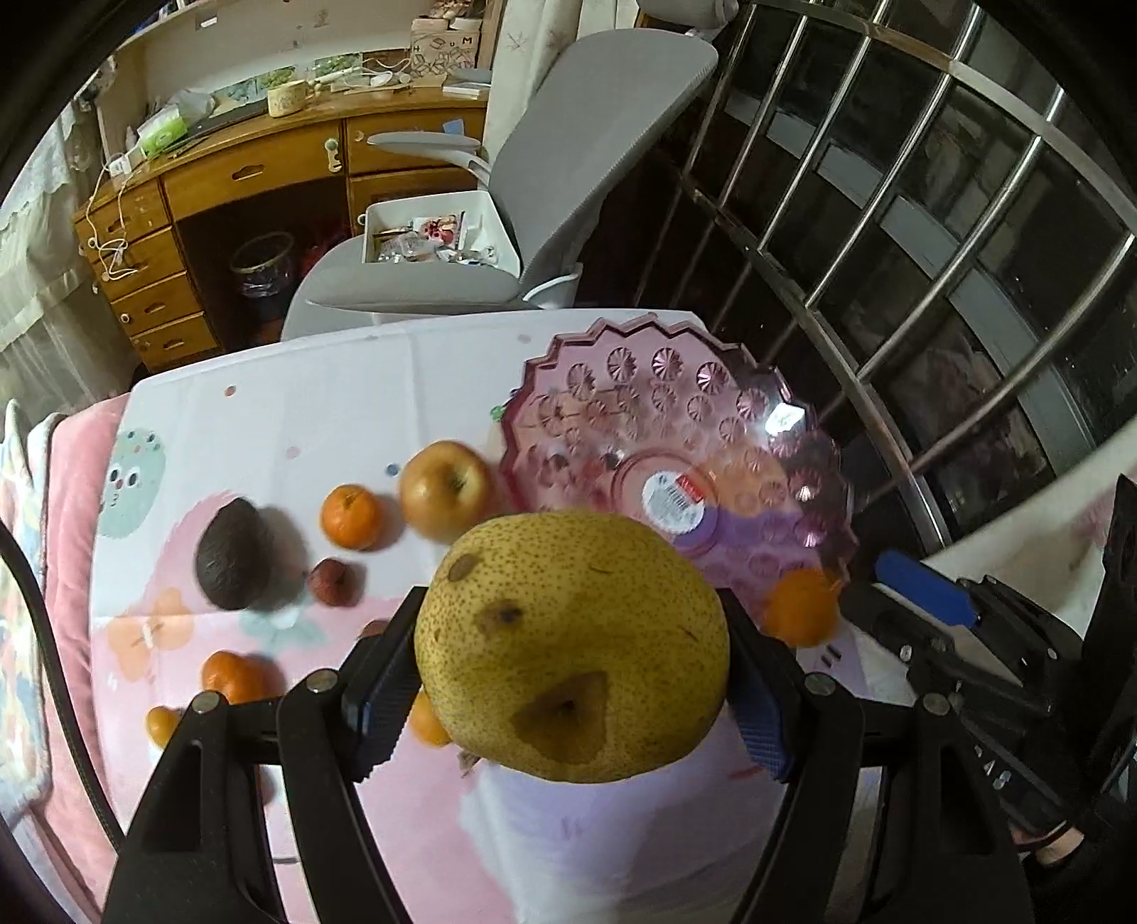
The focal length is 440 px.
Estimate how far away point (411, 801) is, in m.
0.21
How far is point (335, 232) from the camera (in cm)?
115.3
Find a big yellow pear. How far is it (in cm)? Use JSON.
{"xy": [571, 644], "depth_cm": 7.1}
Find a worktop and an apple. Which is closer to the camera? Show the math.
Worktop: at (298, 398), depth ≈ 32.9 cm
Apple: at (444, 486), depth ≈ 25.8 cm
Compare the depths: 25.8 < 32.9
Answer: apple
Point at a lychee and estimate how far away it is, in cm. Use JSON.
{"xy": [335, 581], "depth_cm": 24.6}
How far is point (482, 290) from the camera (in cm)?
42.2
